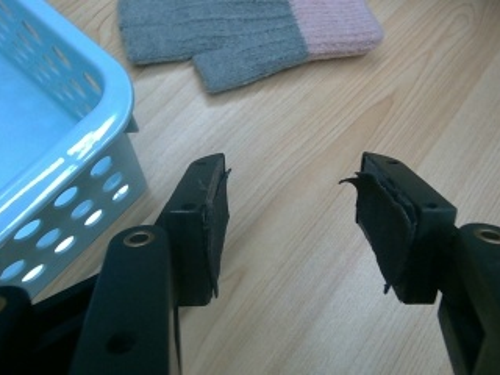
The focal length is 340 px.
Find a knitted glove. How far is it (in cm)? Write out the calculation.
Pixel: (246, 38)
Endpoints: (125, 46), (375, 46)
Size in the image = 375 − 125 = 250 px
Real size ≈ 15.3 cm
Distance = focal length × real size / size in the image = 340 × 15.3 / 250 = 20.8 cm
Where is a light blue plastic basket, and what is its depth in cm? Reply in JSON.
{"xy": [41, 177], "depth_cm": 8.6}
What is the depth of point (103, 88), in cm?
9.7
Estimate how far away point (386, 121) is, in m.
0.210
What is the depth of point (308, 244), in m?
0.175
